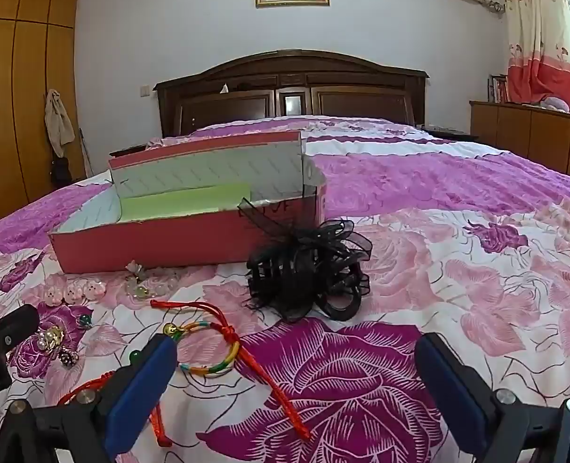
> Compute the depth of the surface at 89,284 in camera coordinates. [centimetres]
Approx. 21 cm
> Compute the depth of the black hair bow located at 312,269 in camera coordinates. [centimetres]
Approx. 17 cm
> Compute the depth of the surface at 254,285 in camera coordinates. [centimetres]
Approx. 18 cm
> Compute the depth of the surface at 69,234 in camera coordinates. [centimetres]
Approx. 21 cm
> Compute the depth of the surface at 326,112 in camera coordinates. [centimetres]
Approx. 184 cm
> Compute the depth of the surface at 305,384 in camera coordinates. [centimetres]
Approx. 12 cm
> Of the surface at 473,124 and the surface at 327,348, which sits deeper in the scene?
The surface at 473,124
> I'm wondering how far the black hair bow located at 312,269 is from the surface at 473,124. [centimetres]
Approx. 240 cm
